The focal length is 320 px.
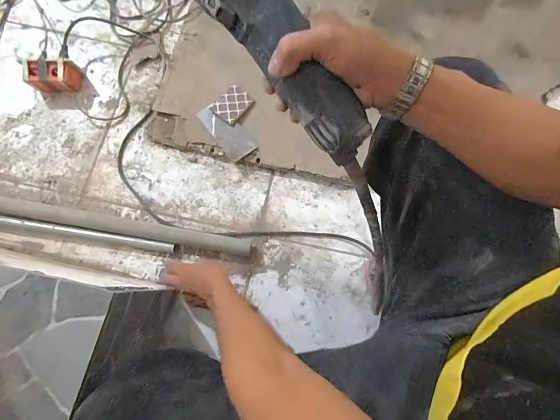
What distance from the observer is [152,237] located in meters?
0.68

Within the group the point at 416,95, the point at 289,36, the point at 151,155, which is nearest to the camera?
the point at 289,36

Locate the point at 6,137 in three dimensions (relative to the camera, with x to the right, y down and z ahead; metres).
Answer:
(-0.635, -0.169, 0.746)

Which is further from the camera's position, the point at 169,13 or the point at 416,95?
the point at 169,13

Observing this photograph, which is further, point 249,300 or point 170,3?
point 170,3

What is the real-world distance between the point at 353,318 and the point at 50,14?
105.1cm

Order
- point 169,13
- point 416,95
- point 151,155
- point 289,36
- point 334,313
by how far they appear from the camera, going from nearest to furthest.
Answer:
1. point 289,36
2. point 416,95
3. point 334,313
4. point 151,155
5. point 169,13

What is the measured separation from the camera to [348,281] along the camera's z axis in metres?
0.70

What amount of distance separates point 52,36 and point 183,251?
25.45 inches

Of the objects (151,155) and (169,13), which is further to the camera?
(169,13)

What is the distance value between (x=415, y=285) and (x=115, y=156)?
686 millimetres

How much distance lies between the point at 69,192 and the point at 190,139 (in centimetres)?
29.4

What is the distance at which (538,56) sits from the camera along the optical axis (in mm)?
845

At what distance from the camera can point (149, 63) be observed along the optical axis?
2.639 feet

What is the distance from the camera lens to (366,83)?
30.7 cm

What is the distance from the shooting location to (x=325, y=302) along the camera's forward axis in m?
0.69

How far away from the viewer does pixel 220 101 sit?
2.475 feet

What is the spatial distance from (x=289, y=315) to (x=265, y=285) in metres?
0.08

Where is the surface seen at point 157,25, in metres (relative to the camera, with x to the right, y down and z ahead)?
(-0.315, -0.476, 0.827)

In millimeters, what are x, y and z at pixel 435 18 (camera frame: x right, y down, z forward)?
(425, -523, 875)

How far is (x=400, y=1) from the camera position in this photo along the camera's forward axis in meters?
0.85

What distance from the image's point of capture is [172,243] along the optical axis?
2.258 ft

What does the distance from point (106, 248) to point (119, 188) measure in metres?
0.14
